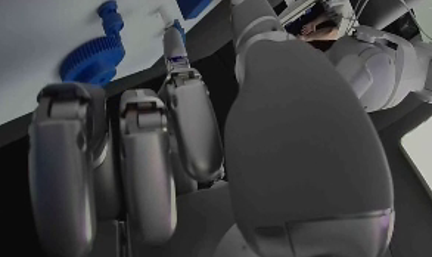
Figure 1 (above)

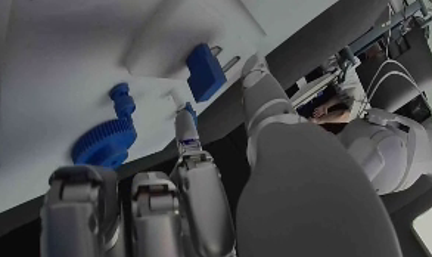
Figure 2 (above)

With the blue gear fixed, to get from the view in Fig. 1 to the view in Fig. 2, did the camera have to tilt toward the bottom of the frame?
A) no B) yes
A
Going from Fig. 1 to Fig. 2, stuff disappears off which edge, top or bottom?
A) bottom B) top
A
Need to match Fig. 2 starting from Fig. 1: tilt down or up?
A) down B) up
B
